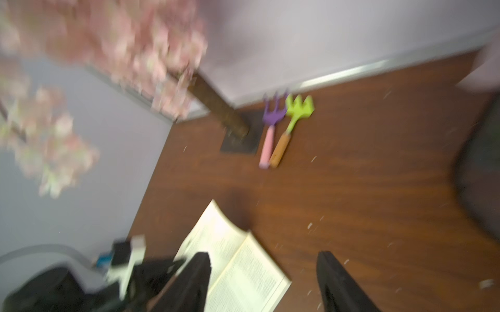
You point straight at the book @ (249, 284) after moving 1 centimetre to the left and 28 centimetres down.
Only counting the approach direction, the book @ (249, 284) is forward of the fingertip plane by 15 centimetres.
